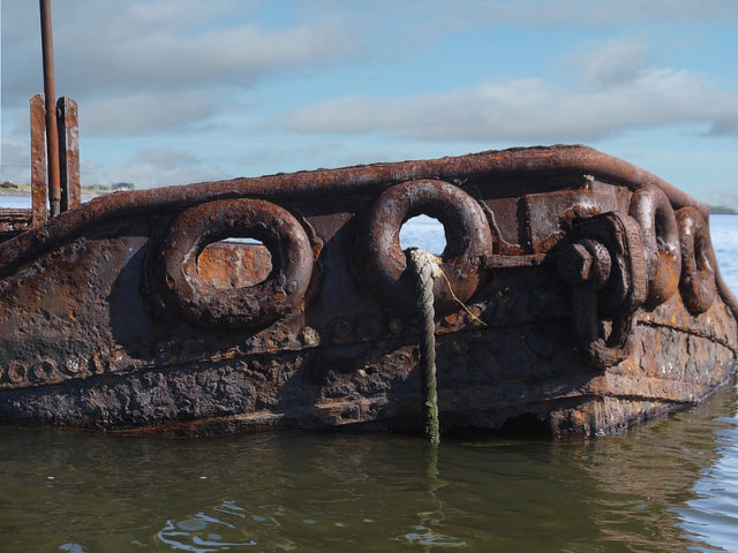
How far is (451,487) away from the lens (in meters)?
3.90

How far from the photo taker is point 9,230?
248 inches

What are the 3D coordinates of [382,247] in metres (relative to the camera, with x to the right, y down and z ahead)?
(0.07, -0.16, 4.57)

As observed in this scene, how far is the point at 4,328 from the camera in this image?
192 inches

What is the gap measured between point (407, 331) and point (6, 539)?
2252mm

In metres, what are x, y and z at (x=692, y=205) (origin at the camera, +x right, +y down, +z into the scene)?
(2.39, -0.52, 6.14)

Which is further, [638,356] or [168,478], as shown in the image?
[638,356]

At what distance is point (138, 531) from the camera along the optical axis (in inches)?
132

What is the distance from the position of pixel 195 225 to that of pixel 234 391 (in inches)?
38.5

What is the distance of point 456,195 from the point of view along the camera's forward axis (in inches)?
180

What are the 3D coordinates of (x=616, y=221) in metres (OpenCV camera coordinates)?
(1.30, -0.29, 4.37)

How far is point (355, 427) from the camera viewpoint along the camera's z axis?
4.77 meters

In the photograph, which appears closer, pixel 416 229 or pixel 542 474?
pixel 542 474

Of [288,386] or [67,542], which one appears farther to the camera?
[288,386]

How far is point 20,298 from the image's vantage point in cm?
487

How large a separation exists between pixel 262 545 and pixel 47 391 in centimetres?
233

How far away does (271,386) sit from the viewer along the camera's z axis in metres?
4.76

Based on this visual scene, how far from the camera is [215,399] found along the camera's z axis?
480 cm

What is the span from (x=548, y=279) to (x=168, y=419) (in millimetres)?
2331

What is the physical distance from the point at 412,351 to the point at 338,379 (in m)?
0.45

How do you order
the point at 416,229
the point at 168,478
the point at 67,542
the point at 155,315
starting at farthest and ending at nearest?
the point at 416,229 > the point at 155,315 > the point at 168,478 > the point at 67,542

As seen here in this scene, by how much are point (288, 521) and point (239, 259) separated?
2.97 m

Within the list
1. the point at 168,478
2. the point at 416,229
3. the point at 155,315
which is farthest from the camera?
the point at 416,229
